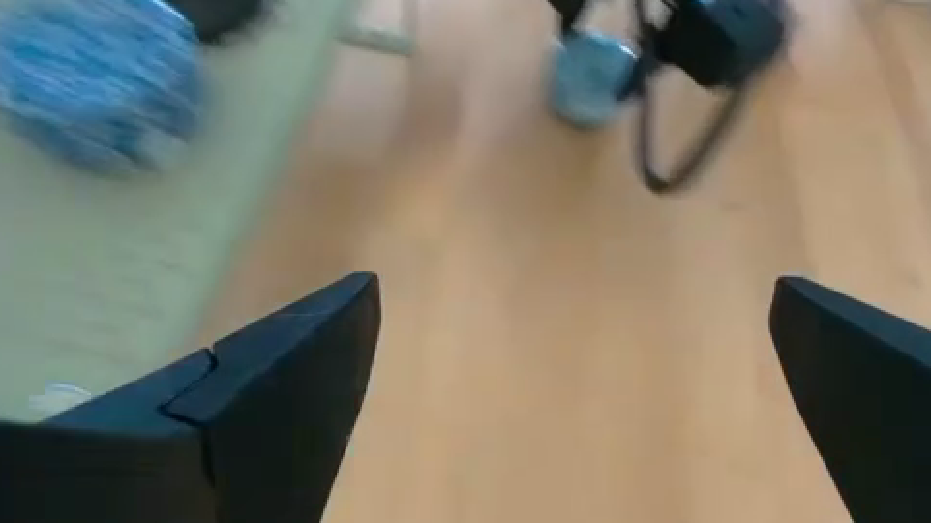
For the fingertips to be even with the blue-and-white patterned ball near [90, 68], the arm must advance 10cm.
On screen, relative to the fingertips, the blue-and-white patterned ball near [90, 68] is higher.
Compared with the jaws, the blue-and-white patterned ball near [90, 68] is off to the left.
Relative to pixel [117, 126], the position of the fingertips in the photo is lower.
